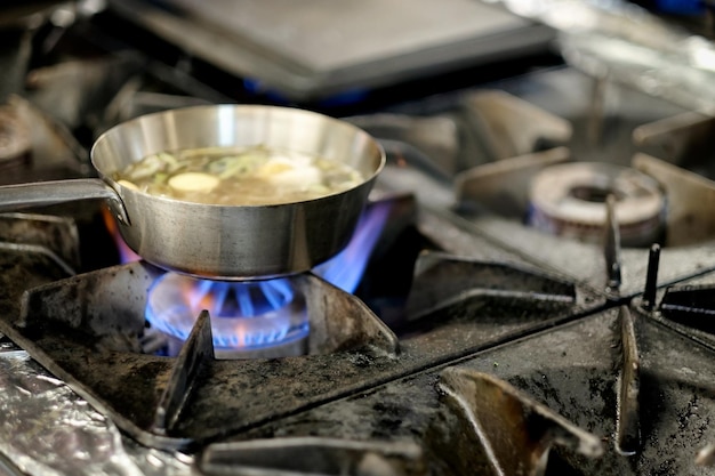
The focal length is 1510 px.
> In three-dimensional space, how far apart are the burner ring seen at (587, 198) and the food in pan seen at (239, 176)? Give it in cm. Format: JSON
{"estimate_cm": 27.8}
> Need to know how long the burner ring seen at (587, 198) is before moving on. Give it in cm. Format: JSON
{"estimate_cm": 9.6}
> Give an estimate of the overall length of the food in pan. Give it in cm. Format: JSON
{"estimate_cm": 16.0}
